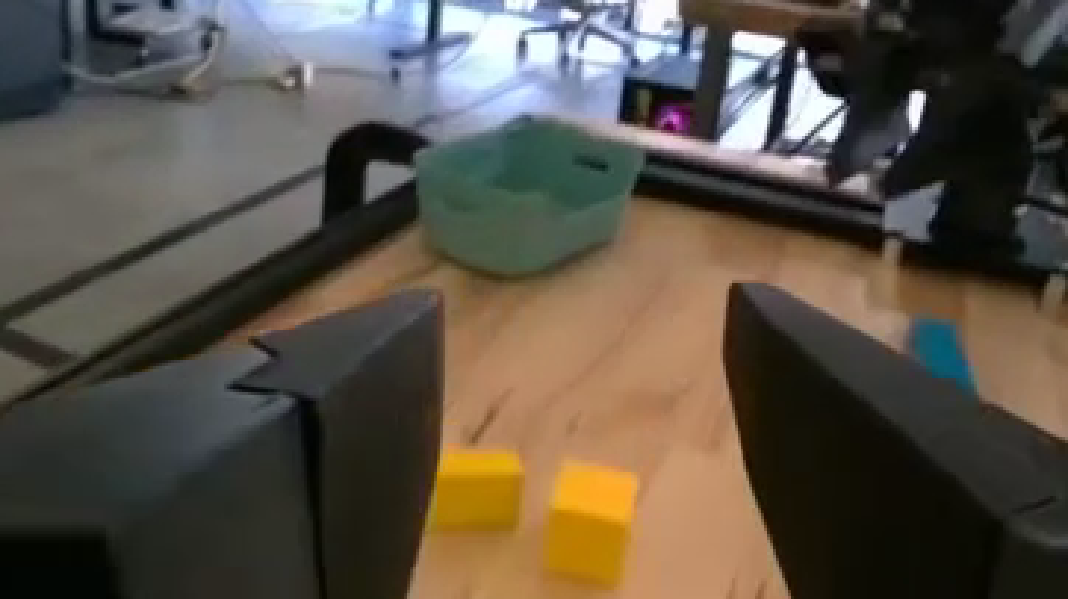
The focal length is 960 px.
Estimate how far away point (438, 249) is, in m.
0.62
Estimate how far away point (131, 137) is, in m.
3.30
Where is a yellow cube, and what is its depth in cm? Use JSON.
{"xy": [591, 497], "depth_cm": 35.3}
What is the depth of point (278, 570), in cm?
5.3
